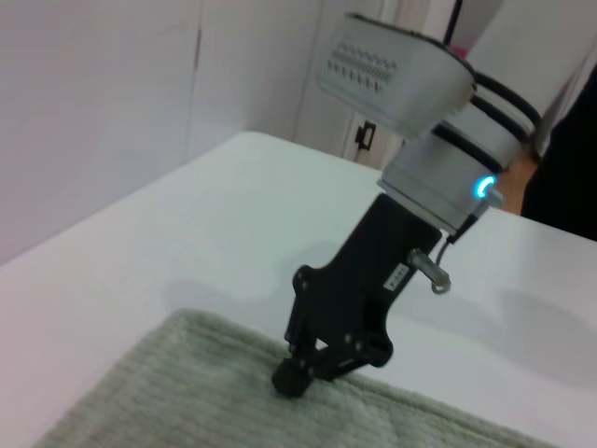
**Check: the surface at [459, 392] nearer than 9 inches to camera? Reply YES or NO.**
NO

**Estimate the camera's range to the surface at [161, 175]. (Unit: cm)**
about 63.5 centimetres

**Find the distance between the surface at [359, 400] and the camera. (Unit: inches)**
about 14.8 inches

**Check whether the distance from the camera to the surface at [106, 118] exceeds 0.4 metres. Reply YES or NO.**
YES

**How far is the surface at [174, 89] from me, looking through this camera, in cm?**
about 60.2 centimetres

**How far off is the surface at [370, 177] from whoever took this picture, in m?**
about 0.749 metres

